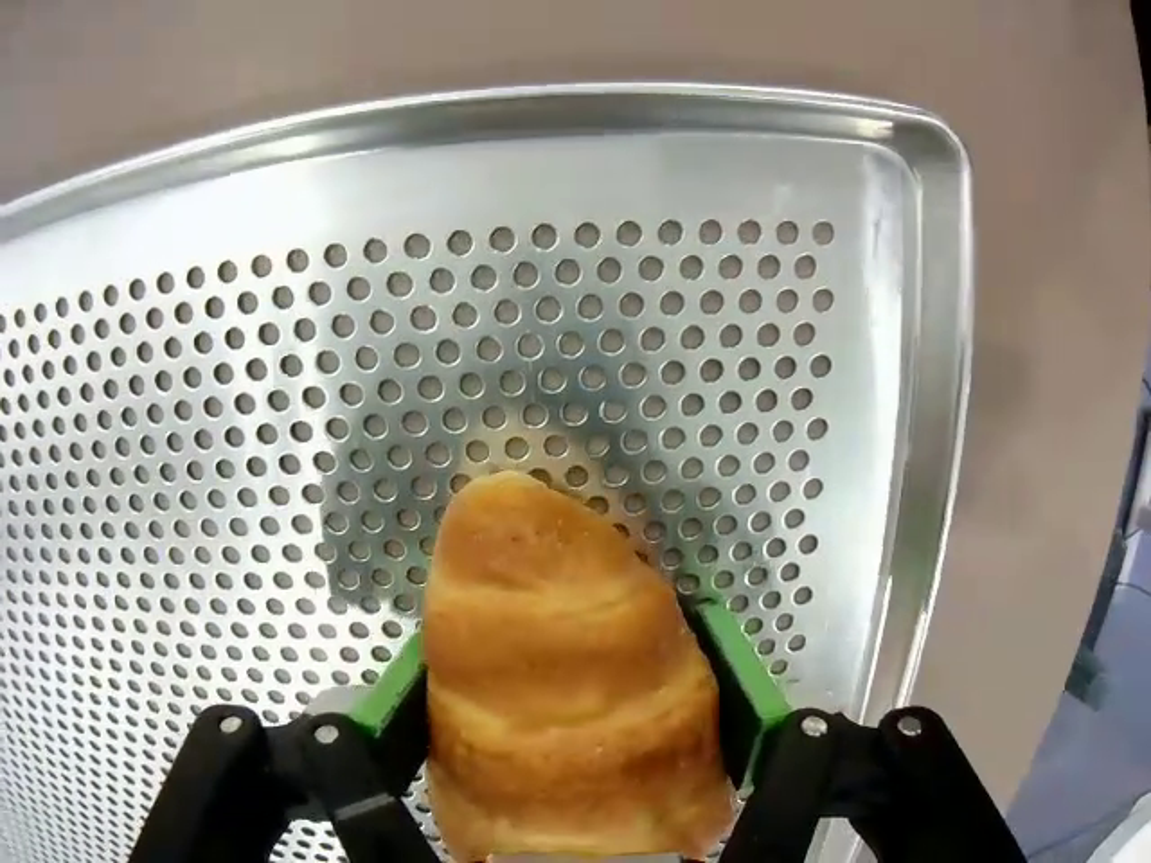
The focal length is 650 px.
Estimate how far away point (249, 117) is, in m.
0.11
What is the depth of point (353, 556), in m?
0.14
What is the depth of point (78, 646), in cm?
14.2
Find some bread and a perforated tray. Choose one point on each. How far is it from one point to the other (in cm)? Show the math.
Bread: at (572, 702), depth: about 10.0 cm
Perforated tray: at (677, 304), depth: about 12.7 cm
Difference in the image plane: about 7.2 cm
Depth difference = 12.7 - 10.0 = 2.7 cm
Distance = sqrt(difference in the image plane^2 + depth difference^2) = sqrt(7.2^2 + 2.7^2) = 7.7 cm
